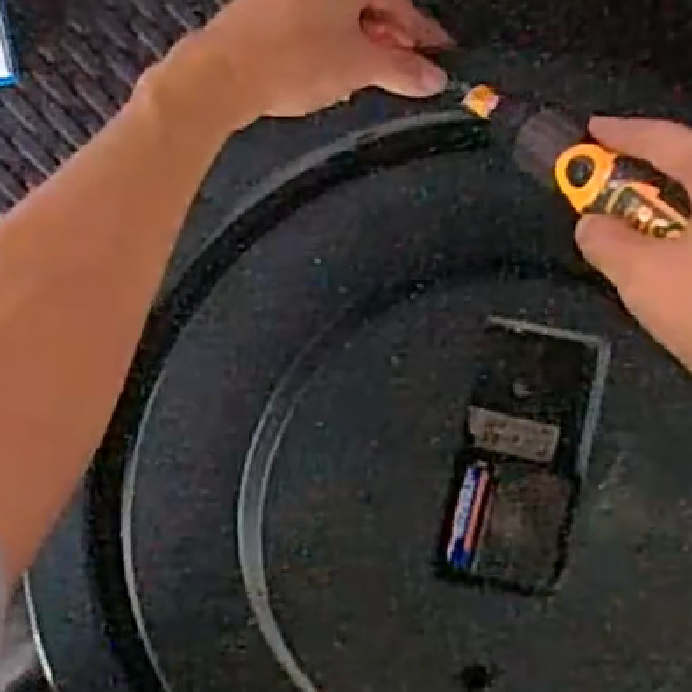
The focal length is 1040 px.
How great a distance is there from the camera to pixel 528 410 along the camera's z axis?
52.1 centimetres

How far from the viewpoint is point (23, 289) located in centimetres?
30.7

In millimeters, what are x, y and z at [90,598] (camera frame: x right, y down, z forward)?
(-123, 120, 508)

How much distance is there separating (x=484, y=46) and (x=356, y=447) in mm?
212

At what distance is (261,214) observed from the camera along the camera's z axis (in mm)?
495

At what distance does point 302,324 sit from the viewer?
1.659 ft

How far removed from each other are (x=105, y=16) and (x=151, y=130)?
0.544ft

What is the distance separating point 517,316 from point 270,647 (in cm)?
20.0

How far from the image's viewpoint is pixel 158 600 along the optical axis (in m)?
0.511

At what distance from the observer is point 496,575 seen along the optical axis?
0.519 meters

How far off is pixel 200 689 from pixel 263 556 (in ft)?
0.241

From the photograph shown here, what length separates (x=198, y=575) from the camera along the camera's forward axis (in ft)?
1.674

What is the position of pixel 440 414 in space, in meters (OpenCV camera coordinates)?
(0.047, 0.033, 0.520)

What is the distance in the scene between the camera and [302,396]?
0.508m

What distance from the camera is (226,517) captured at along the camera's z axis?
1.665ft

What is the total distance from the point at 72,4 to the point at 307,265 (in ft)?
0.565

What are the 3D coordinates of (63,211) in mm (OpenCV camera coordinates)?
(-92, -44, 332)

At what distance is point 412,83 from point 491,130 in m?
0.046
